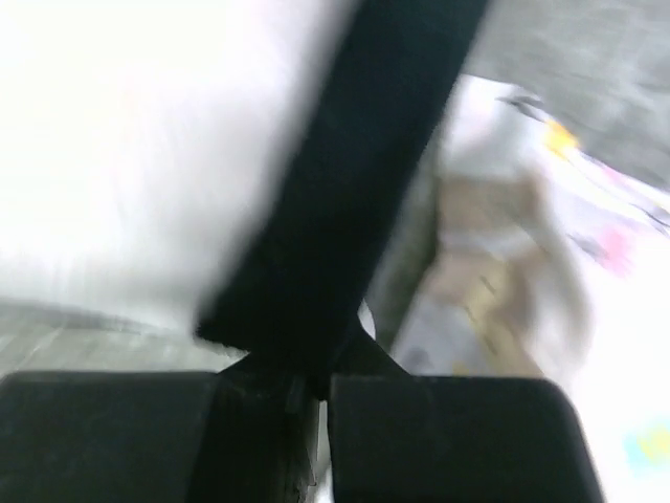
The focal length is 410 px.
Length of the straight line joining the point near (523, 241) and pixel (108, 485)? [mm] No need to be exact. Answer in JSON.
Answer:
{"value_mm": 158}
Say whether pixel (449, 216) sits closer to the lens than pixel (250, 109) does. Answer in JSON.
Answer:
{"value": false}
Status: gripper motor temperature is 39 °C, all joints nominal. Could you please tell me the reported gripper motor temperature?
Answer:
The reported gripper motor temperature is 39 °C.
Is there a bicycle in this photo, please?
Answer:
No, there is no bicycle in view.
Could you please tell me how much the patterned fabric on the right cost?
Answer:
I'm sorry, but the photo can't tell me what that fabric cost.
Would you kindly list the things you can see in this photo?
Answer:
I can see a dark gripper, a black strip-like object, a large white item, a white fabric-like item with colourful patches, and a grey surface.
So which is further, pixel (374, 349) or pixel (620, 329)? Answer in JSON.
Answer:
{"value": "pixel (620, 329)"}
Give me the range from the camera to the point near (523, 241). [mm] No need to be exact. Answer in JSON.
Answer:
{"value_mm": 159}
